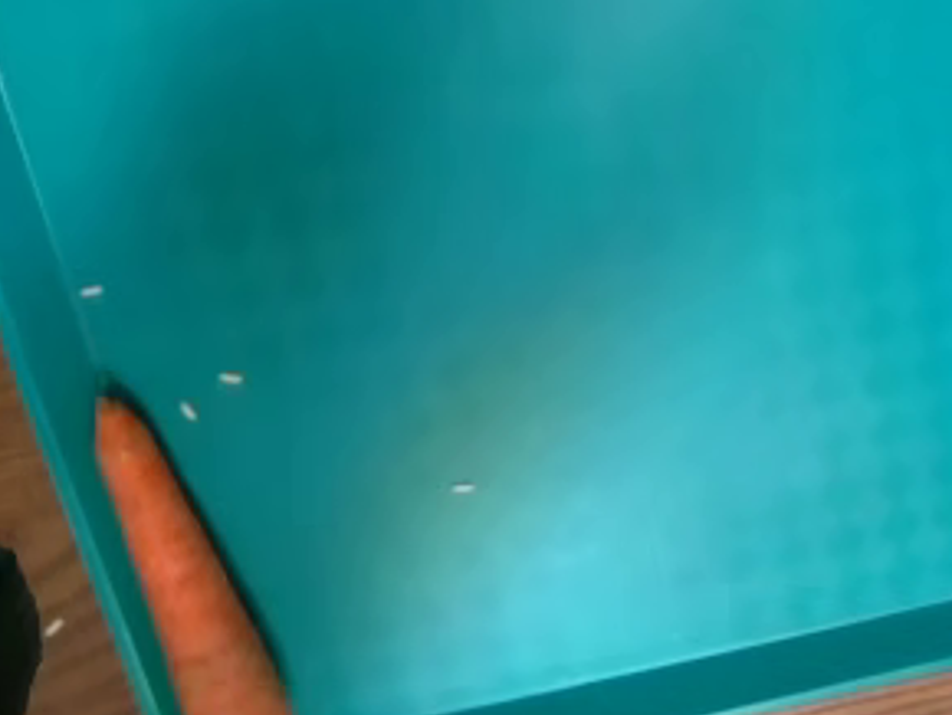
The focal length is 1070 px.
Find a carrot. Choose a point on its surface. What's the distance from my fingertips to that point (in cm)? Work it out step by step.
Where the fingertips would meet: at (536, 605), depth ≈ 9.5 cm
Carrot: at (231, 696), depth ≈ 30.5 cm
Ahead = object depth - fingertip depth = 30.5 - 9.5 = 21.0 cm
Right of the fingertips ≈ -9.0 cm
Down from the fingertips ≈ 10.1 cm
Total distance = sqrt(ahead^2 + right^2 + down^2) = sqrt(21.0^2 + (-9.0)^2 + 10.1^2) = 25.0 cm
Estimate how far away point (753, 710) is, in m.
0.334
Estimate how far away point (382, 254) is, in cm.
29.8
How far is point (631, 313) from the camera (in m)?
0.309
